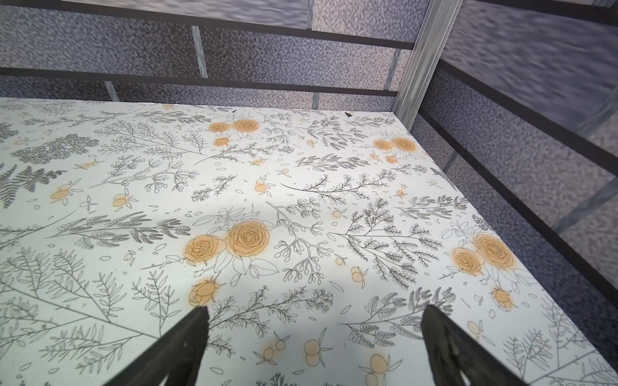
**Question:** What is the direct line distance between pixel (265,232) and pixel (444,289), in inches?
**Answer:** about 6.8 in

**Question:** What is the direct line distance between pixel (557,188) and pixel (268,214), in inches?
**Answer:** about 12.9 in

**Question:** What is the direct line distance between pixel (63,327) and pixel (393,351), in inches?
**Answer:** about 8.9 in

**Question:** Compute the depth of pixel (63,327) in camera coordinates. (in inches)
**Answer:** about 5.6 in

